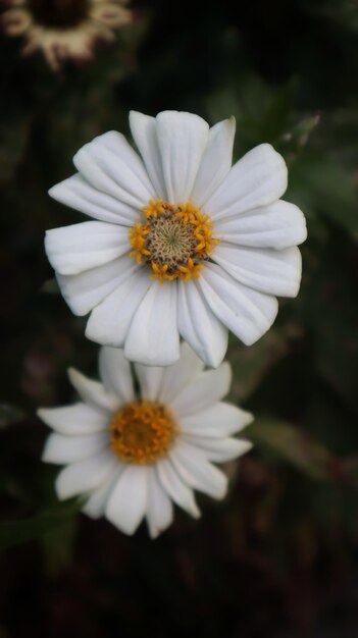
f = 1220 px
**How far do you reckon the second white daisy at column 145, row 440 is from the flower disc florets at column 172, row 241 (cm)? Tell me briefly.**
5.2 cm

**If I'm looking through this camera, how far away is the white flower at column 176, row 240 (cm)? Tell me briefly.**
It's 26.4 cm away.

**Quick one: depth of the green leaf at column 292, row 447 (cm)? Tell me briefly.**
Its depth is about 33.4 cm.

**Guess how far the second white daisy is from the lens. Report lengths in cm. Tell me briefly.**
Somewhere near 28.9 cm.

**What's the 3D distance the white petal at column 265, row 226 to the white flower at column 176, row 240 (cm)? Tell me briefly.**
2.0 cm

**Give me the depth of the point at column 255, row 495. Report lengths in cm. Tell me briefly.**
It's 37.7 cm away.

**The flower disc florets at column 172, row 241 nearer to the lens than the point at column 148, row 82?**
Yes.

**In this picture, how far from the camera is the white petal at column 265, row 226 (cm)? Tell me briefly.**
It's about 25.7 cm away.

